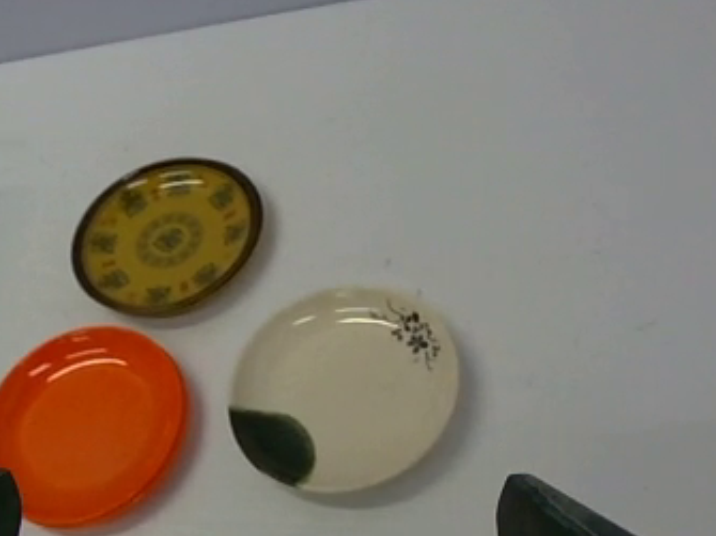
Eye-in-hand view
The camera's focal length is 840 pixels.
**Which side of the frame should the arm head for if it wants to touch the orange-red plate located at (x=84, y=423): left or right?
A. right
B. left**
B. left

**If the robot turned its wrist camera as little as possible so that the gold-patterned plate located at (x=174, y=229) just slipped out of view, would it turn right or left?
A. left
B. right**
B. right

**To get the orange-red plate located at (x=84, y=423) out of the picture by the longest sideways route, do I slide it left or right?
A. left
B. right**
B. right

